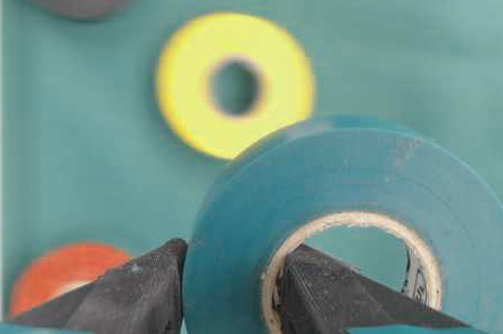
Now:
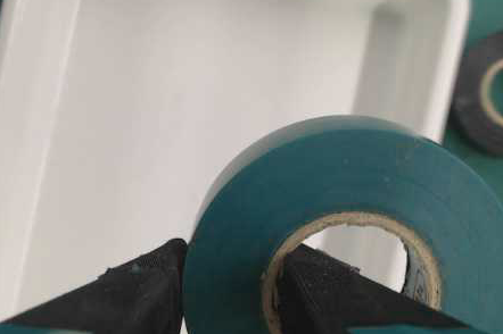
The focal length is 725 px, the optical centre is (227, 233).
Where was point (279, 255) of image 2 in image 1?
moved
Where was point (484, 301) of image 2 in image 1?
moved
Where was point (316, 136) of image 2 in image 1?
moved
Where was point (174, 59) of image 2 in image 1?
out of view
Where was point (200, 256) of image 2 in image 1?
moved
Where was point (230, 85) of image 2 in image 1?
out of view
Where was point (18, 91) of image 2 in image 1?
out of view
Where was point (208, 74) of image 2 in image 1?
out of view
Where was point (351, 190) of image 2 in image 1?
moved
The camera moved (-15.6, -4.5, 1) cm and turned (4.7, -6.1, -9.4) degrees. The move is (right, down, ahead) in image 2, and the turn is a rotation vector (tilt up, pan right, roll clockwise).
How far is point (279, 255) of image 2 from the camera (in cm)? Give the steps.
Same point in image 1: it moved, so can't triangulate
Estimated depth ≈ 14.2 cm
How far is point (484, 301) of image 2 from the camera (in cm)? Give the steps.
Same point in image 1: it moved, so can't triangulate
Estimated depth ≈ 14.2 cm
